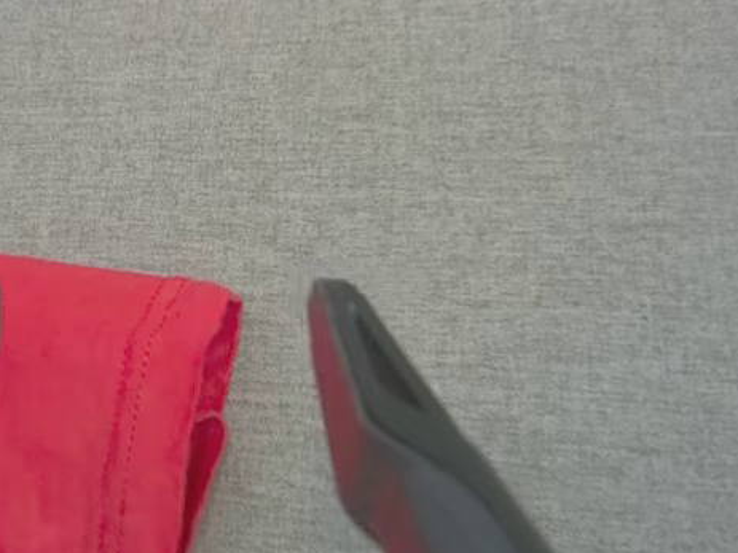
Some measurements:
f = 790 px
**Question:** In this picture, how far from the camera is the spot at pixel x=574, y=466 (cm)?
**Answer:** 18.3 cm

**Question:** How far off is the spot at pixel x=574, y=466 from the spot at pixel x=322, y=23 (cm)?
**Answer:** 12.0 cm

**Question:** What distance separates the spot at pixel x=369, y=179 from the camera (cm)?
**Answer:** 19.7 cm

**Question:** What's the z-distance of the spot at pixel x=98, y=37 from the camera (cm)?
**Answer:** 20.6 cm

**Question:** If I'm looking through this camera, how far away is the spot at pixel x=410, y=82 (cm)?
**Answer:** 20.5 cm

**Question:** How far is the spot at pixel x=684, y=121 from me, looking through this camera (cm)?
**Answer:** 20.5 cm

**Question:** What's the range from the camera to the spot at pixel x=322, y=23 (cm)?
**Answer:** 21.0 cm

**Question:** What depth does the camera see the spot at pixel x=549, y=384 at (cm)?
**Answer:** 18.6 cm

